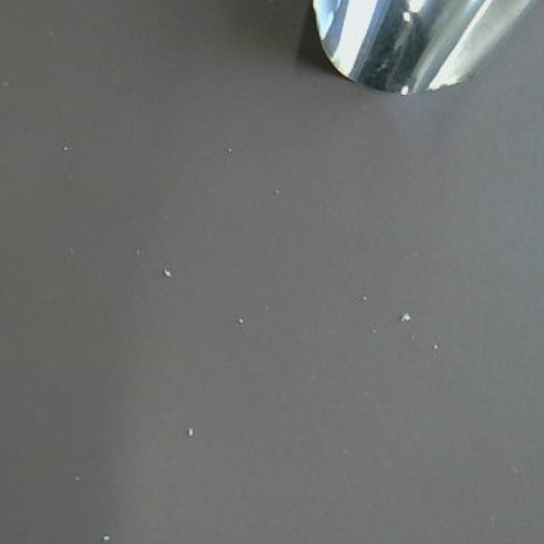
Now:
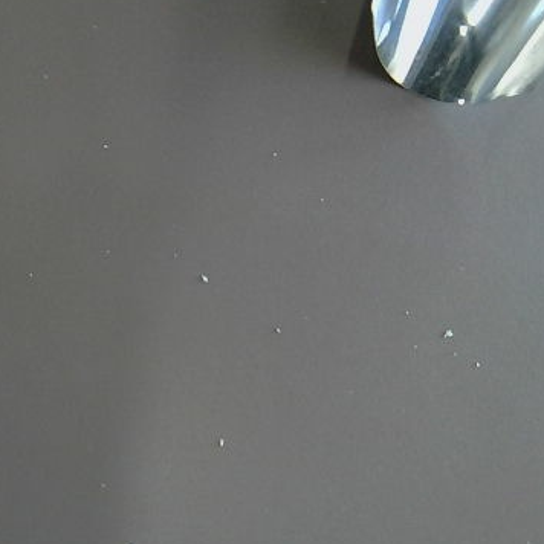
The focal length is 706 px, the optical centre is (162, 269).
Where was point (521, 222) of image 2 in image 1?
[472, 205]
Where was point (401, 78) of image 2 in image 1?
[347, 71]
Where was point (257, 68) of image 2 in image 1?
[209, 66]
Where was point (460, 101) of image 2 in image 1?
[405, 90]
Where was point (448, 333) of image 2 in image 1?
[405, 317]
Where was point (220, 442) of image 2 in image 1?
[189, 431]
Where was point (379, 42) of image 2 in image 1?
[323, 35]
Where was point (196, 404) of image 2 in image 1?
[164, 395]
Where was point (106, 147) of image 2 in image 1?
[66, 149]
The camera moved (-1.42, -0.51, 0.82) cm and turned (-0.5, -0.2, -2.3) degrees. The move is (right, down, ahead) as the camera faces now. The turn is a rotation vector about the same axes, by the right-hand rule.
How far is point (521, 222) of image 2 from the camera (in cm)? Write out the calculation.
Match in image 1: (472, 205)
Lens distortion: small
With the camera's turn undone = (472, 205) rotated by (0.5, 0.2, 2.3) degrees = (478, 211)
Disparity in x = 478 - 521 = -43 px
Pixels from centre = 478 - 162 = 316 px
Depth = (focal length * move right - pixels from centre * move ahead) / disparity = (706 * (-1.42) - 316 * 0.82) / (-43) = (-1002.52 - 259.12) / (-43) = -1261.64 / (-43) = 29.3 cm
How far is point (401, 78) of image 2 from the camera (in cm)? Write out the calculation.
Match in image 1: (347, 71)
Lens distortion: small
With the camera's turn undone = (347, 71) rotated by (0.5, 0.2, 2.3) degrees = (358, 72)
Disparity in x = 358 - 401 = -43 px
Pixels from centre = 358 - 162 = 196 px
Depth = (focal length * move right - pixels from centre * move ahead) / disparity = (706 * (-1.42) - 196 * 0.82) / (-43) = (-1002.52 - 160.72) / (-43) = -1163.24 / (-43) = 27.1 cm
